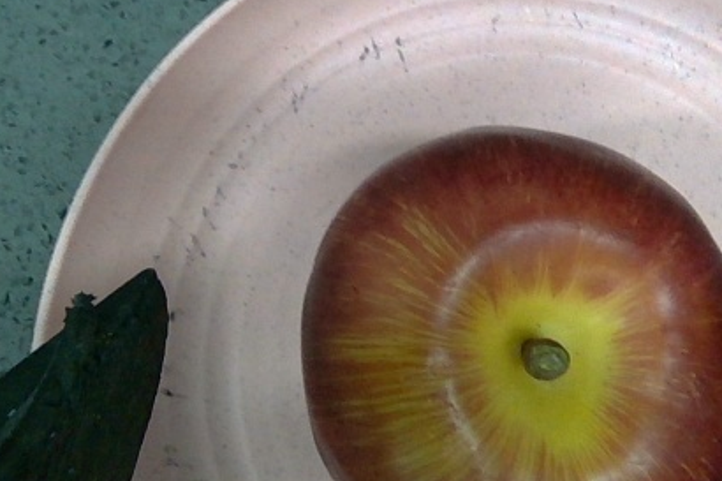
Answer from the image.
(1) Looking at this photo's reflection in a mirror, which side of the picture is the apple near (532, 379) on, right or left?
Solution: Left.
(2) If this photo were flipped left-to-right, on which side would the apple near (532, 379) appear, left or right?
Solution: Left.
